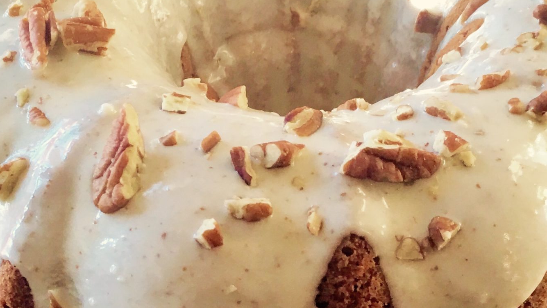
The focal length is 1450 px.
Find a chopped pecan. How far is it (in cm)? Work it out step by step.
Location: (118, 163)
Opposite edges: (107, 213), (132, 108)
Span in pixels = sqrt((132 - 107)**2 + (213 - 108)**2) = 108 px
True span ~ 3.0 cm
Distance from the camera = focal length * true span / span in pixels = 1450 * 3.0 / 108 = 40.3 cm
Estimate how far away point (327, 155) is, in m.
0.41
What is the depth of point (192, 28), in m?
0.52
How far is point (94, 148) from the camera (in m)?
0.41
